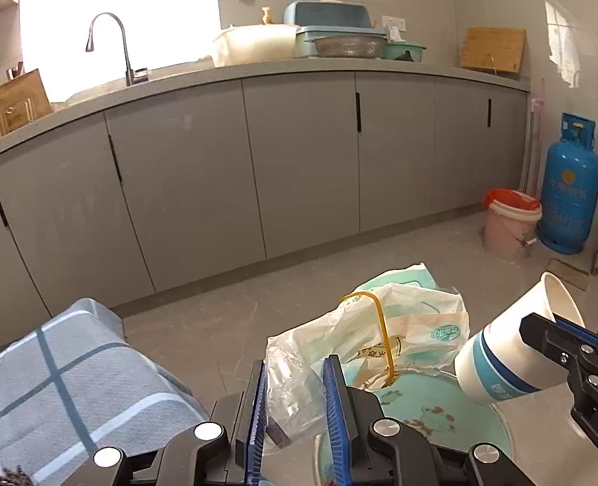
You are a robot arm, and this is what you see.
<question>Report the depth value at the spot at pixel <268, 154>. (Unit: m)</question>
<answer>approx. 1.072 metres</answer>
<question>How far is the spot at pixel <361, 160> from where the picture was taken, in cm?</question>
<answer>approx. 122.4 centimetres</answer>
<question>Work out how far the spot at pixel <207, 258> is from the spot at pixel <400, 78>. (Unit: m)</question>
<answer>approx. 0.995 metres</answer>
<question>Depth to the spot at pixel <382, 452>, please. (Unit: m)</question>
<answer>approx. 0.067 metres</answer>
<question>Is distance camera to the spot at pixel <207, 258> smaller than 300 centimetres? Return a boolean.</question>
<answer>true</answer>
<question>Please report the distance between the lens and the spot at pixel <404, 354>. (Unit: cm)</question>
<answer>approx. 15.7 centimetres</answer>
